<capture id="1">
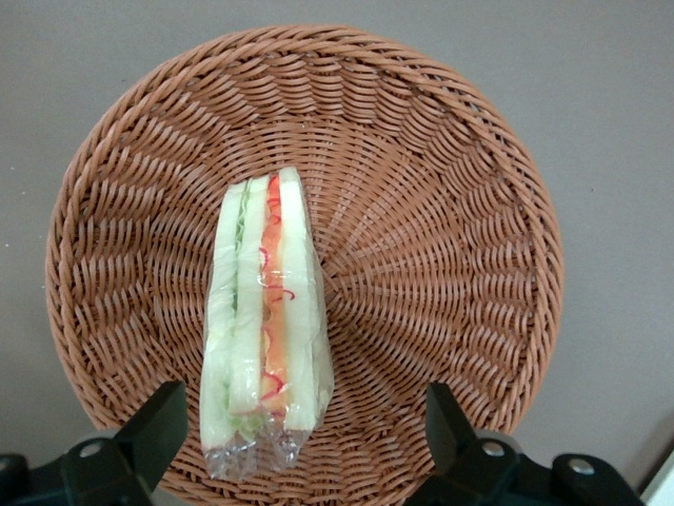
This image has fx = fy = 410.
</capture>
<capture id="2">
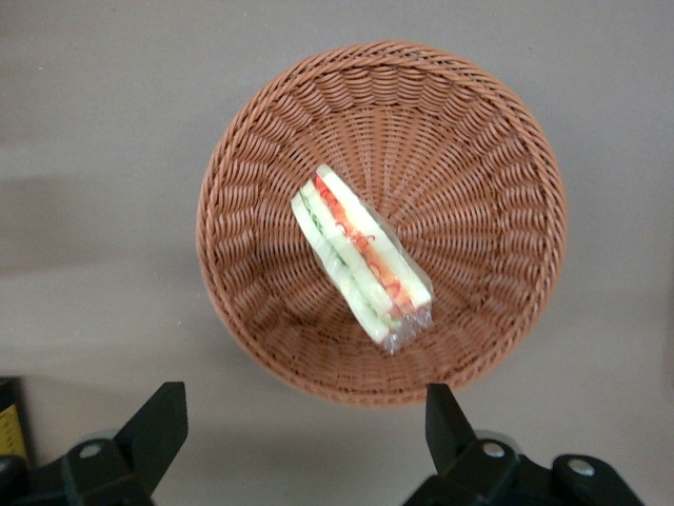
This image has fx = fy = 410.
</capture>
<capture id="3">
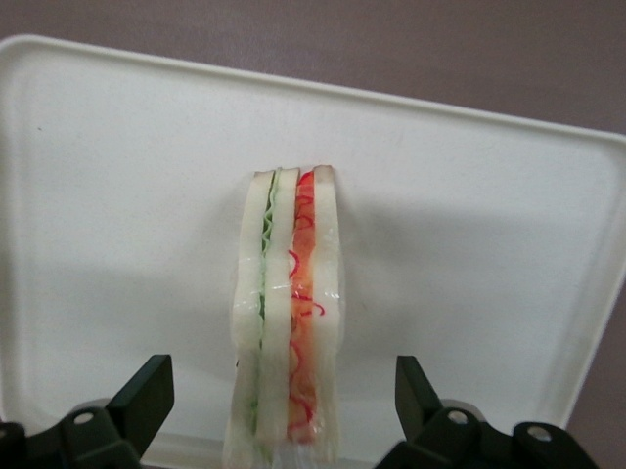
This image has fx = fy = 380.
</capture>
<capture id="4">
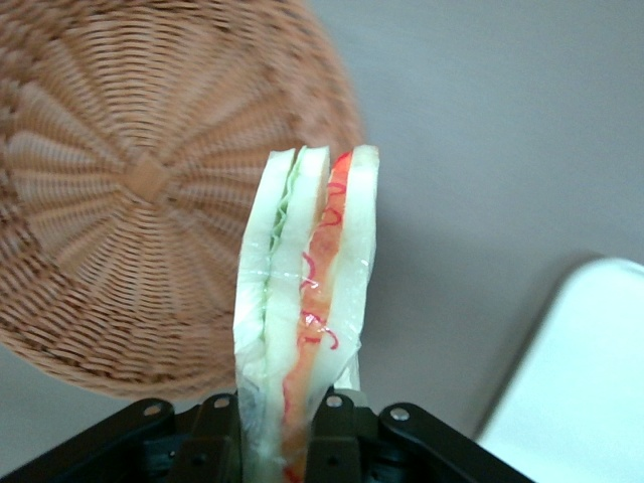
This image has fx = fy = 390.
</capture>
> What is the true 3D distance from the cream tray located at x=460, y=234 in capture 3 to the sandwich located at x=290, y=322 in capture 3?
Best guess: 12.4 cm.
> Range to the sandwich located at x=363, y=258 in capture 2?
The camera is 28.7 cm from the sandwich located at x=363, y=258 in capture 2.
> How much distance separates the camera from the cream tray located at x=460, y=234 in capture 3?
About 23.1 cm.
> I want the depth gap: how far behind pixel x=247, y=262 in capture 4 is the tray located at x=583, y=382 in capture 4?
15.5 cm behind.
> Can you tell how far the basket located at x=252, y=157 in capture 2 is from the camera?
That's 33.5 cm.
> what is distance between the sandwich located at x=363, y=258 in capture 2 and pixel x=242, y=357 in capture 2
approx 19.3 cm
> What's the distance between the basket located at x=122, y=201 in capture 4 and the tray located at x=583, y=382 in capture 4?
approx 36.8 cm
